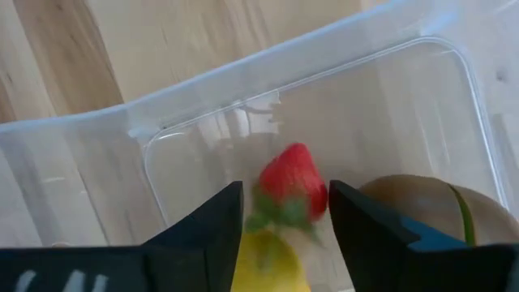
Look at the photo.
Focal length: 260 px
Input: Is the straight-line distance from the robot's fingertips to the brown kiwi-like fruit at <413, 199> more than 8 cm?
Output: no
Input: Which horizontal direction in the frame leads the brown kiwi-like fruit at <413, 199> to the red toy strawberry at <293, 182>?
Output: left
